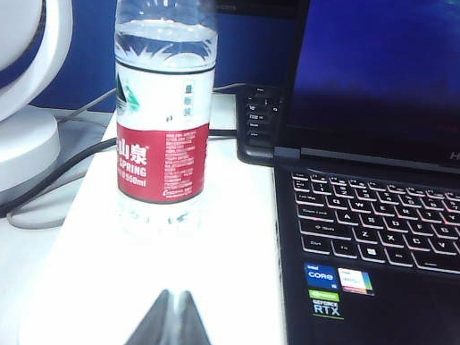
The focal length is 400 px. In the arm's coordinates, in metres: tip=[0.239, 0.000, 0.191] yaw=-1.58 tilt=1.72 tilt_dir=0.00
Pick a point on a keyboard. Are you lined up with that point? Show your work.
Keyboard: at (367, 220)
Where the gripper would land, going straight down: below the picture
Offset right in the picture ≈ 0.129 m
Offset up in the picture ≈ 0.192 m
Picture right, in the arm's axes = (cos(yaw), sin(yaw)) = (cos(-1.58), sin(-1.58)) = (-0.009, -1.000)
Picture up, in the arm's axes = (-sin(yaw), cos(yaw)) = (1.000, -0.009)
Move = offset right × picture right + offset up × picture up = 0.129 × (-0.009, -1.000) + 0.192 × (1.000, -0.009) = (0.191, -0.131) m
New position = tip + move = (0.239, 0.000) + (0.191, -0.131) = (0.430, -0.131) m
Distance to move = √(0.191² + (-0.131)²) = 0.232 m
Lined up (within 0.02 m)? 0.232 ≥ 0.02, so no
